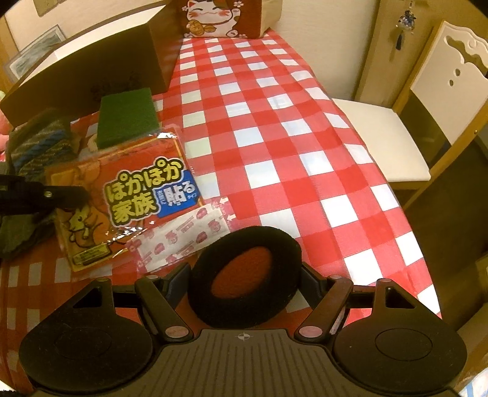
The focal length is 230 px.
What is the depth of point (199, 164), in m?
0.221
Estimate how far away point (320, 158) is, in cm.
21.4
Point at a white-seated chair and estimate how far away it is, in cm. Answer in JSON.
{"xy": [396, 128], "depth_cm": 70.4}
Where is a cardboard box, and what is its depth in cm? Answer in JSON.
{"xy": [91, 61], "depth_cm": 21.0}
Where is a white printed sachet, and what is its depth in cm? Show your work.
Location: (180, 241)
Endpoints: (175, 218), (191, 253)
Apparent size = √((191 − 175)² + (253 − 218)²) = 38 px
Real size ≈ 3.0 cm
Depth = focal length × real size ÷ apparent size = 230 × 3.0 ÷ 38 = 18.2 cm
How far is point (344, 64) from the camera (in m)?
0.718
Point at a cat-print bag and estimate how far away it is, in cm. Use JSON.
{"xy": [213, 18], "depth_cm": 34.7}
